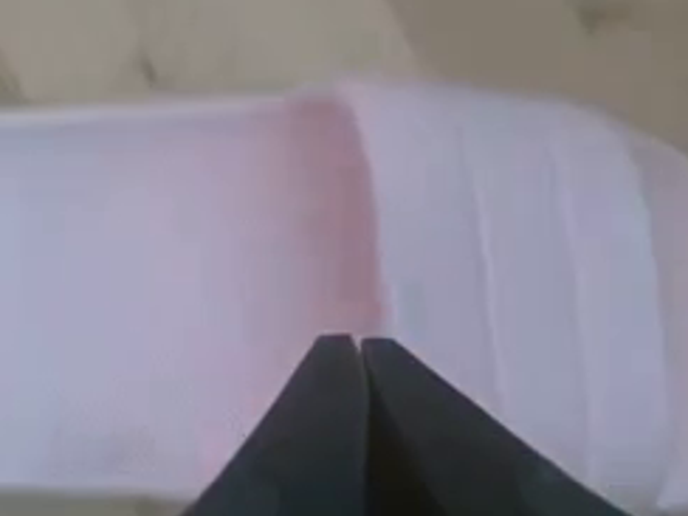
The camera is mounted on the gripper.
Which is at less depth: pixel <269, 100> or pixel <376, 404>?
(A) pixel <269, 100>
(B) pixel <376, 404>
B
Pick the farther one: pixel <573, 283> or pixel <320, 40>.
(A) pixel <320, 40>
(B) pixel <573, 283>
A
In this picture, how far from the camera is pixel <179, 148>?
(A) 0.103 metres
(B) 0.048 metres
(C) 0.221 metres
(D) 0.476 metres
C
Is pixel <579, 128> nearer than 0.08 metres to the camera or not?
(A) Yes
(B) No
B
